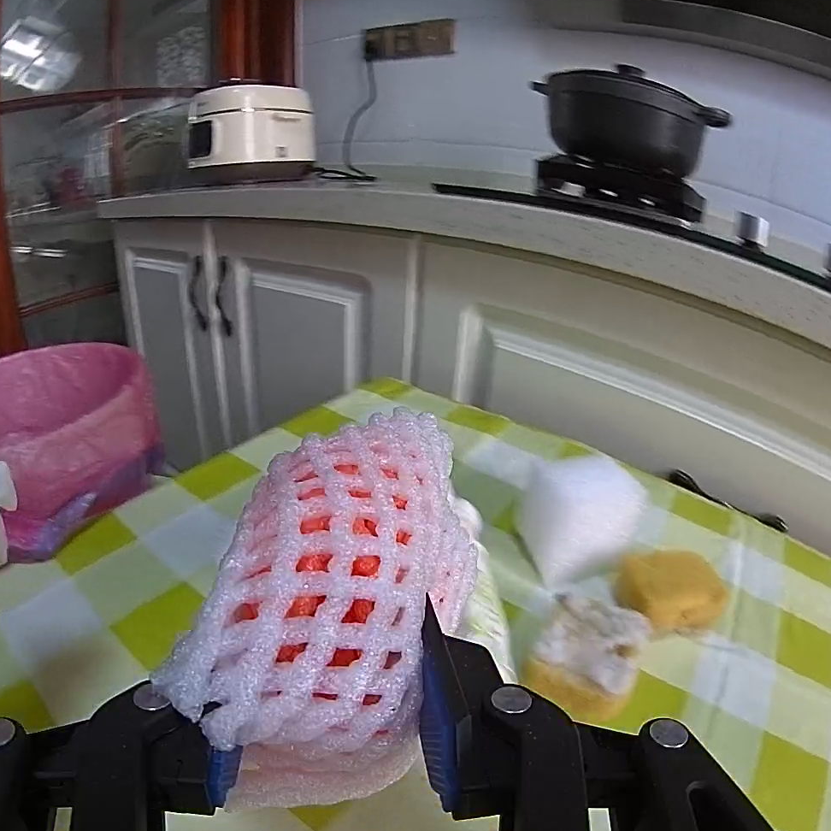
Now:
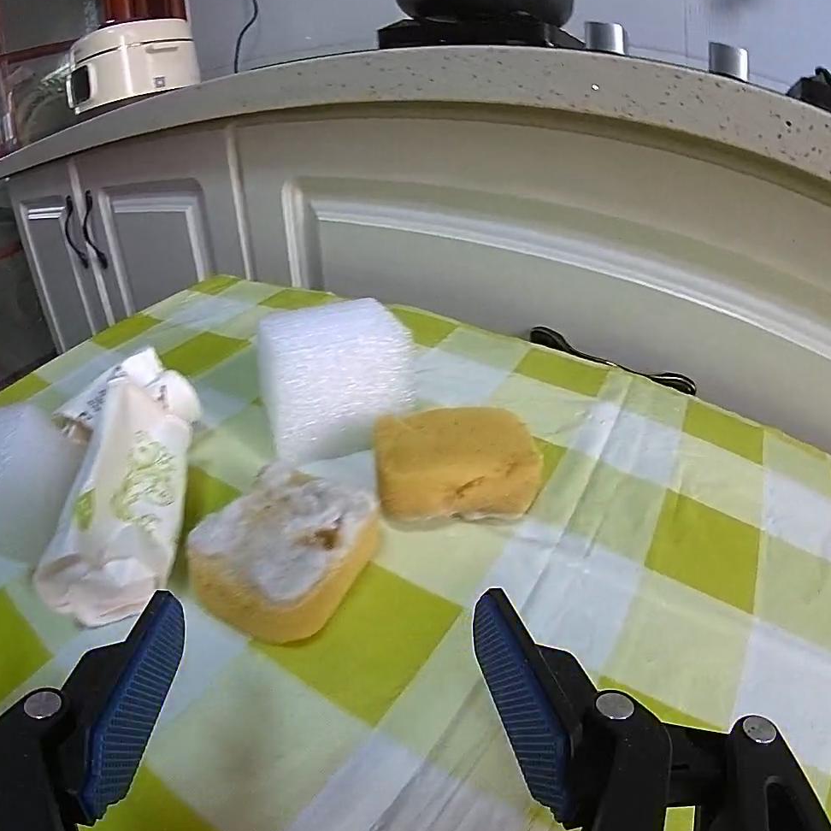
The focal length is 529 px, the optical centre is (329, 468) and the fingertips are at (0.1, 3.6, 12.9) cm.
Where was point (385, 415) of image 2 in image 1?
[620, 552]
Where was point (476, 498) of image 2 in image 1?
[693, 620]
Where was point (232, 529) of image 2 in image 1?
[565, 643]
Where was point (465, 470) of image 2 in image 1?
[690, 600]
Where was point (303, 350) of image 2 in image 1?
[587, 502]
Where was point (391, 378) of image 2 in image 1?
[630, 525]
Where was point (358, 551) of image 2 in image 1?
[642, 657]
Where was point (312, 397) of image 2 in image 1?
[581, 537]
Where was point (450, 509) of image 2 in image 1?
[674, 625]
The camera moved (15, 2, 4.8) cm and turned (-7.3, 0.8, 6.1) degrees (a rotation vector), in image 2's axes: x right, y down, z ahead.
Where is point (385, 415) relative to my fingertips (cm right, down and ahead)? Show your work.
Match in image 1: (620, 552)
Lens distortion: too large to triangulate
Depth ≈ 22.7 cm
Right of the camera = (x - centre x) × depth / focal length = (385 - 329) × 22.7 / 529 = 2.4 cm
Down from the camera = (y - centre y) × depth / focal length = (415 - 468) × 22.7 / 529 = -2.3 cm
From the fingertips = (right, down, depth) - fingertips = (2.4, -2.3, 22.7) - (0.1, 3.6, 12.9) = (2.3, -5.9, 9.8) cm
Between the fingers? no
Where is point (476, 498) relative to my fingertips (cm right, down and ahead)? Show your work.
Match in image 1: (693, 620)
Lens distortion: too large to triangulate
Depth ≈ 19.9 cm
Right of the camera ≈ 5.7 cm
Down from the camera ≈ 1.2 cm
From the fingertips = (right, down, depth) - fingertips = (5.7, 1.2, 19.9) - (0.1, 3.6, 12.9) = (5.6, -2.4, 7.0) cm
Between the fingers? no
